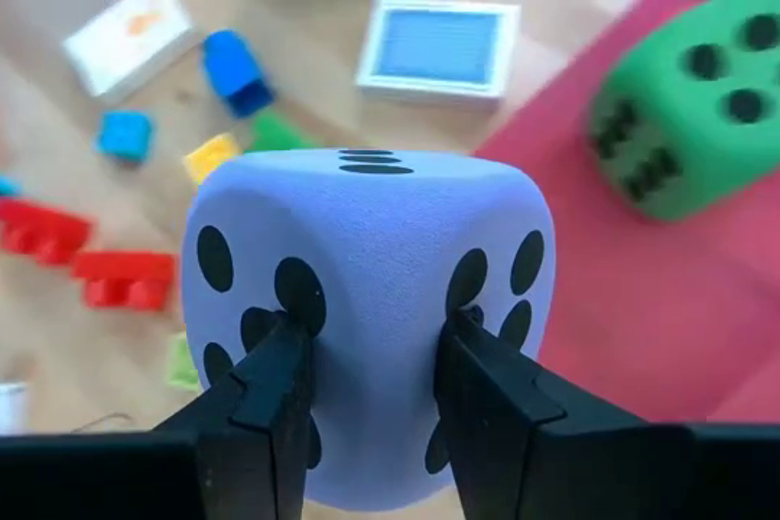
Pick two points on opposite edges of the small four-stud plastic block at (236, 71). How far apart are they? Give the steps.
True size ≈ 3.5 cm
Edge pixels: (211, 85), (256, 62)
Size in the image = √((256 - 211)² + (85 - 62)²) = 51 px
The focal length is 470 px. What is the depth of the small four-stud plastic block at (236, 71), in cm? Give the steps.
Distance from the camera = focal length · true size / size in the image = 470 · 3.5 / 51 = 32.3 cm
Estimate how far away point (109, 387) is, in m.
0.326
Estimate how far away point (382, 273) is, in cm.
8.3
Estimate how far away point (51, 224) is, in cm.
32.7
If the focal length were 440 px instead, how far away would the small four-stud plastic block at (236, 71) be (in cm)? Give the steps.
Distance from the camera = focal length · true size / size in the image = 440 · 3.5 / 51 = 30.2 cm
